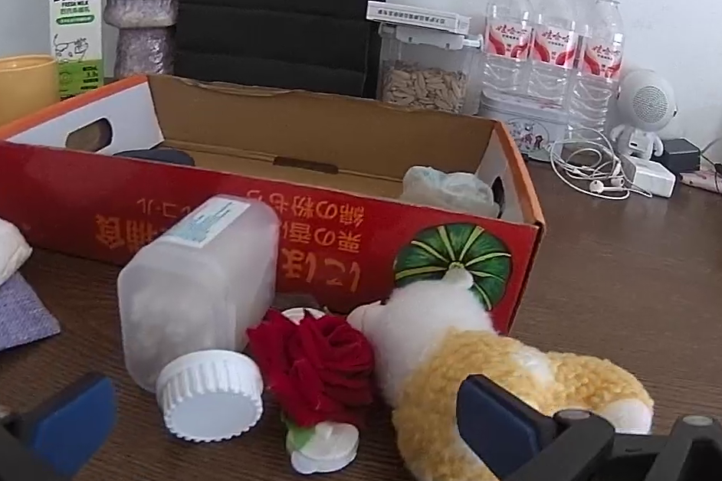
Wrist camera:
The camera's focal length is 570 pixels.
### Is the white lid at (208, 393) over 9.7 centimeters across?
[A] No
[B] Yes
A

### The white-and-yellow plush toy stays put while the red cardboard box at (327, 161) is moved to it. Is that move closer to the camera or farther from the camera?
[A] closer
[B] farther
A

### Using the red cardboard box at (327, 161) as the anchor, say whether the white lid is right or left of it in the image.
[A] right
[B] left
B

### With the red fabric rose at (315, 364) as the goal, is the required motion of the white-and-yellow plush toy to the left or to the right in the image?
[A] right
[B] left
B

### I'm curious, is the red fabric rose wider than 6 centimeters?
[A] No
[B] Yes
A

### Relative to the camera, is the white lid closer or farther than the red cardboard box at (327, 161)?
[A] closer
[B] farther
A

